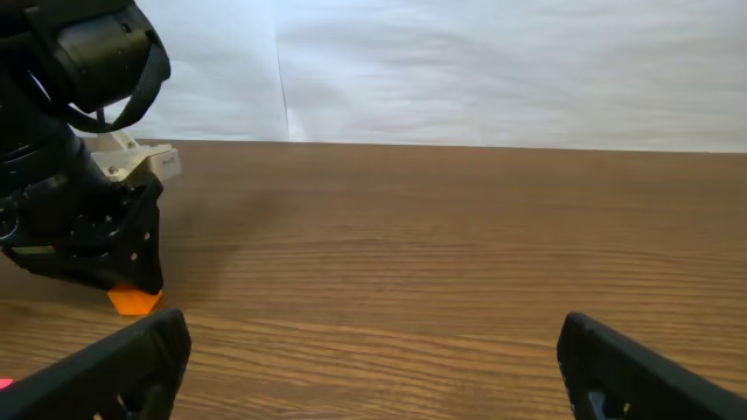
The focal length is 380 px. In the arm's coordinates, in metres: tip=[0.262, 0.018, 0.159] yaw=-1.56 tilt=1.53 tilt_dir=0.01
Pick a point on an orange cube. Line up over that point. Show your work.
Orange cube: pixel (134, 299)
Going straight down, the gripper lands: below the picture
Gap right in the picture ≈ -0.207 m
Gap up in the picture ≈ 0.166 m
Picture right, in the arm's axes = (cos(yaw), sin(yaw)) = (cos(-1.56), sin(-1.56)) = (0.011, -1.000)
Picture up, in the arm's axes = (-sin(yaw), cos(yaw)) = (1.000, 0.011)
Move = gap right × picture right + gap up × picture up = -0.207 × (0.011, -1.000) + 0.166 × (1.000, 0.011) = (0.164, 0.209) m
Target = tip + move = (0.262, 0.018) + (0.164, 0.209) = (0.426, 0.227) m
Length of the move = √(0.164² + 0.209²) = 0.266 m
Already lined up (within 0.02 m)? 0.266 ≥ 0.02, so no
